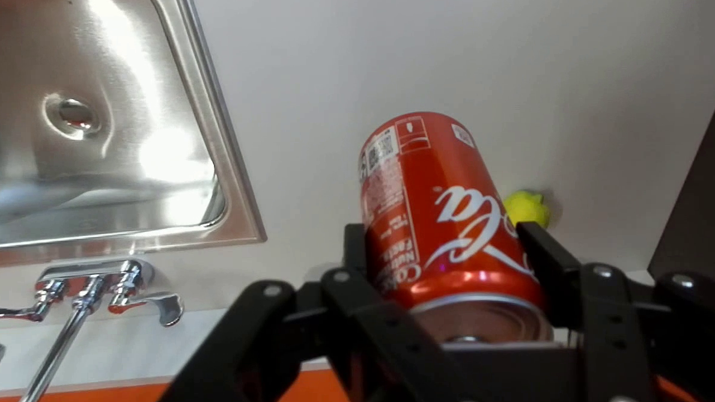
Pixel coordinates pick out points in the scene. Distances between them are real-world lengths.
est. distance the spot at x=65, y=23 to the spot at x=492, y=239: 466 mm
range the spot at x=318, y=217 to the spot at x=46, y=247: 352 mm
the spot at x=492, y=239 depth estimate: 134 mm
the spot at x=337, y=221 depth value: 548 mm
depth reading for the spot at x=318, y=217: 543 mm
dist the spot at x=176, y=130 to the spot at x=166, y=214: 126 mm
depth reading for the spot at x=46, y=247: 566 mm
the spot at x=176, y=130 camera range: 484 mm
